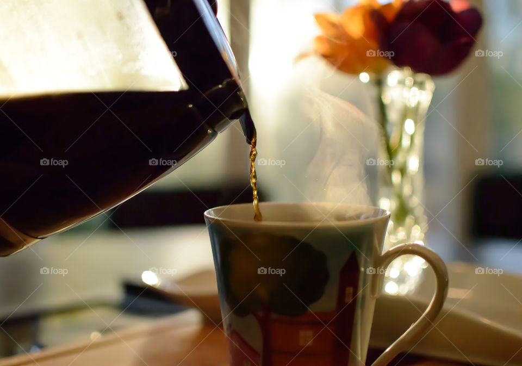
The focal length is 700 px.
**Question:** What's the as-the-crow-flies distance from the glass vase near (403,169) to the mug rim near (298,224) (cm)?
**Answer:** 26.0 cm.

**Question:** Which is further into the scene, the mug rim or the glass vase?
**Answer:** The glass vase.

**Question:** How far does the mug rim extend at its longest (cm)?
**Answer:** 9.0 cm.

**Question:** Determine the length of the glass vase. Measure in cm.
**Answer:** 18.1 cm.

